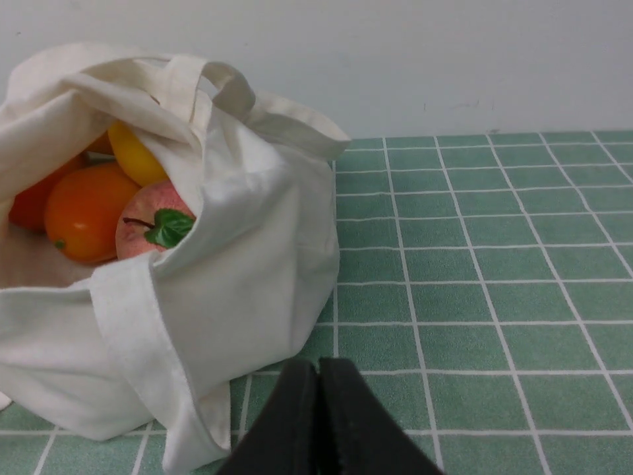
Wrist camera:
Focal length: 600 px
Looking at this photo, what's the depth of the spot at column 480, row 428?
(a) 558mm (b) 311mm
(b)

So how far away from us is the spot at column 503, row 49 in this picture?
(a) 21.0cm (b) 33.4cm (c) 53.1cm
(c)

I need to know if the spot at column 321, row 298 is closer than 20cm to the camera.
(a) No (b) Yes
(a)

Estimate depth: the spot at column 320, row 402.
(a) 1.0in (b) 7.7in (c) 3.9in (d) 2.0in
(c)

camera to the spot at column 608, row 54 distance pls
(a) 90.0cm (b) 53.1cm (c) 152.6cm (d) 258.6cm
(b)

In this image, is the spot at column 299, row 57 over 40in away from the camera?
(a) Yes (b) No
(b)

